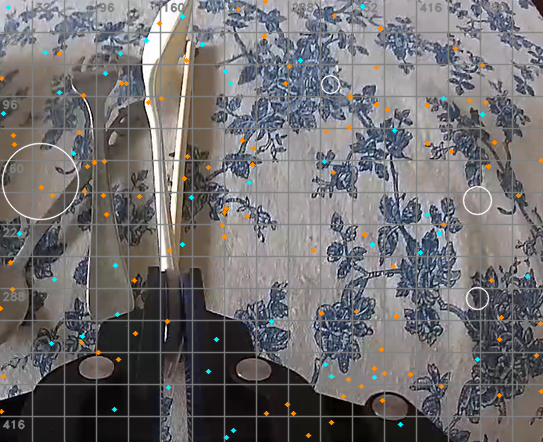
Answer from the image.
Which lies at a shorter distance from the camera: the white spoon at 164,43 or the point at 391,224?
The white spoon at 164,43
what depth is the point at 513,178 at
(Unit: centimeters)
Around 21.7 cm
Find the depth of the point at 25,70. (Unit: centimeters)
Around 24.2 cm
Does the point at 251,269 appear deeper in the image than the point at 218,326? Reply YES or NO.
YES
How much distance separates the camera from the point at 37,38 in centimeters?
Around 26.0 cm
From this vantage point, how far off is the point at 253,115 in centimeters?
Around 22.8 cm
